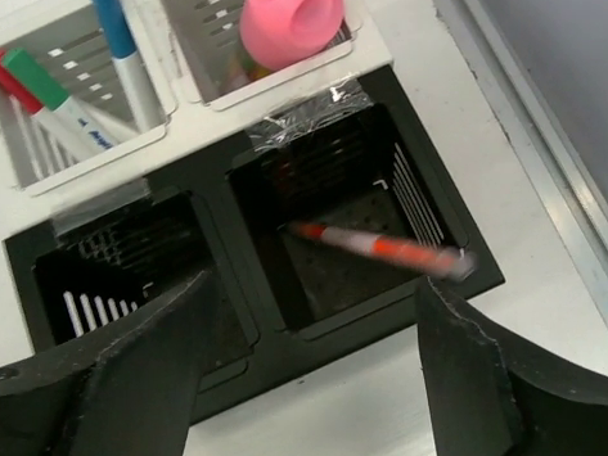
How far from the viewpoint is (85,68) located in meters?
0.277

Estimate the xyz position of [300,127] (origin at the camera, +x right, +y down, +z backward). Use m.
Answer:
(-0.001, -0.043, -0.218)

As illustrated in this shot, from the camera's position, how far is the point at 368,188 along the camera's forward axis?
12.57 inches

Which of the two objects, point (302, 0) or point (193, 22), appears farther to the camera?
point (193, 22)

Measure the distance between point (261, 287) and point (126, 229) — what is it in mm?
73

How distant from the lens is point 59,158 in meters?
0.269

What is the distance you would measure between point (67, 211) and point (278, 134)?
0.098 m

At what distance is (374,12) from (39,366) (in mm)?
356

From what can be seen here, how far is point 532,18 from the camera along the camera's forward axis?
348mm

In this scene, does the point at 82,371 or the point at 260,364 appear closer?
the point at 82,371

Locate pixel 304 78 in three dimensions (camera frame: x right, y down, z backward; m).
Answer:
(0.000, -0.066, -0.224)

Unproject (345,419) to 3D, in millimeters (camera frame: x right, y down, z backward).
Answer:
(26, 120, -313)

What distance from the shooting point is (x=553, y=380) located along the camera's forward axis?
7.3 cm

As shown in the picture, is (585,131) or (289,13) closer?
(289,13)

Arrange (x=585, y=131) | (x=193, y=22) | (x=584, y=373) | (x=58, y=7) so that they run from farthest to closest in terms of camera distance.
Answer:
(x=585, y=131) > (x=193, y=22) > (x=58, y=7) > (x=584, y=373)

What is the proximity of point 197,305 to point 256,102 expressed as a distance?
0.388 feet

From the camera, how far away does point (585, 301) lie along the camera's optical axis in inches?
12.09

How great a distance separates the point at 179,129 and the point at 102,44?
0.084 m

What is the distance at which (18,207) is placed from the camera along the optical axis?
0.756 feet

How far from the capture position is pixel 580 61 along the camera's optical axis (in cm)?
31.6

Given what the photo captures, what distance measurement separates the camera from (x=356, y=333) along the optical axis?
0.644 ft

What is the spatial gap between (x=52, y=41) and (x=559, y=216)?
316 mm

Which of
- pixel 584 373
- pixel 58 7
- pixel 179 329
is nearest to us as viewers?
pixel 584 373
